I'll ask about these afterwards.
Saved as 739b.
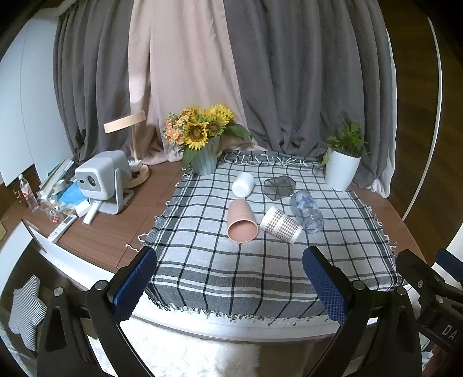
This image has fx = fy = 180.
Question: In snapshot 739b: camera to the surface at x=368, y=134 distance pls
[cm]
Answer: 52.2 centimeters.

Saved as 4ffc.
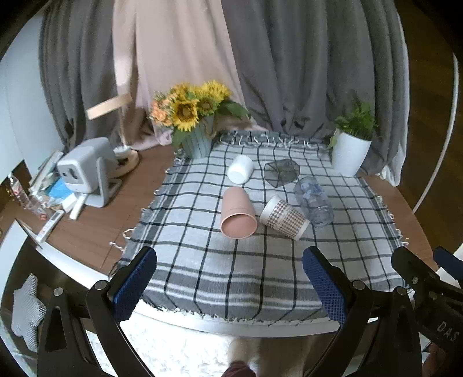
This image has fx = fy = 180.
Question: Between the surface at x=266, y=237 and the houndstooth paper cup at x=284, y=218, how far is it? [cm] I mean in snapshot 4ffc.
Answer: 6.1 centimeters.

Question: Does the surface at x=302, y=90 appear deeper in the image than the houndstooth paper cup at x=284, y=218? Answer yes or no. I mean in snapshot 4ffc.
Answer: Yes.

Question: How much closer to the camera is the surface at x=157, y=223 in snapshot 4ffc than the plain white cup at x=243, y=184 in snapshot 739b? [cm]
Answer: 14.9 centimeters.

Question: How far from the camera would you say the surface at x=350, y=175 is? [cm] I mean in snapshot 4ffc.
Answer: 53.3 centimeters.

